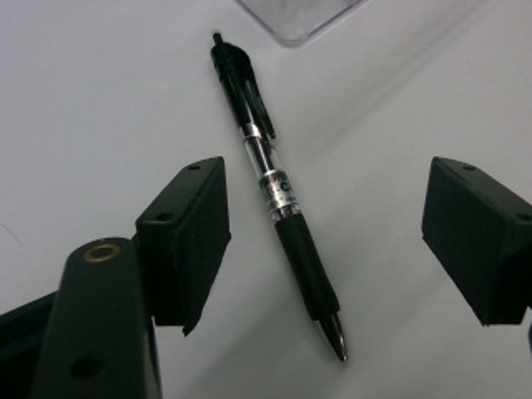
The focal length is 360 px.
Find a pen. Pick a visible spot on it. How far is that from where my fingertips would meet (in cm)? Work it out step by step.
Where the fingertips would meet: pixel (334, 206), depth ≈ 11.2 cm
Pen: pixel (233, 62), depth ≈ 15.9 cm
Forward = object depth − fingertip depth = 15.9 − 11.2 = 4.7 cm
Right of the fingertips ≈ -4.0 cm
Down from the fingertips ≈ -6.3 cm
Distance = √(forward² + right² + down²) = √(4.7² + (-4.0)² + (-6.3)²) = 8.8 cm
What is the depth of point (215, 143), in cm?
15.8
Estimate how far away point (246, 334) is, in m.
0.132
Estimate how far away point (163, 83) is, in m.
0.168
